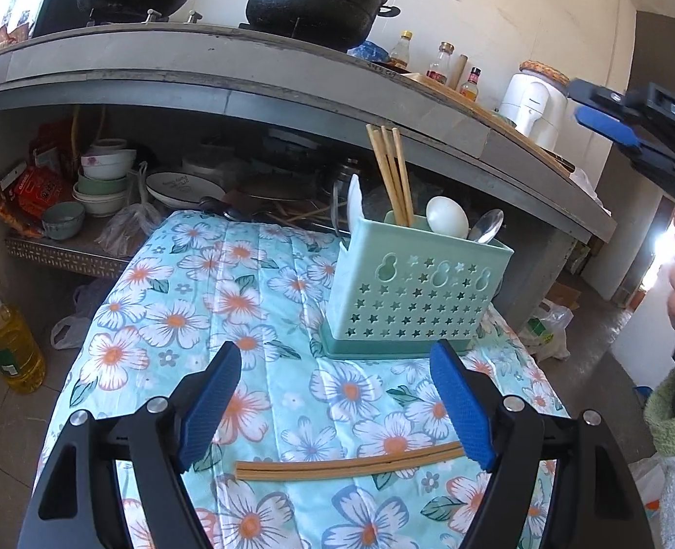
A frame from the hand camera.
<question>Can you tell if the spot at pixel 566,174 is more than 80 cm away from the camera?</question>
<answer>No</answer>
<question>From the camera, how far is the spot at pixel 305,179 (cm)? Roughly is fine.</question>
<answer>That's 81 cm.</answer>
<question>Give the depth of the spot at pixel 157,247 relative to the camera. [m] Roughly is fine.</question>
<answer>That's 0.34 m.</answer>
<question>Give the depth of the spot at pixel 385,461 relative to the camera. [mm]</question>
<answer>200 mm.</answer>
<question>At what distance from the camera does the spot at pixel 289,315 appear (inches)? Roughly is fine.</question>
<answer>Maybe 13 in.</answer>
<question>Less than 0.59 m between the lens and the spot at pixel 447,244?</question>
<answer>Yes</answer>
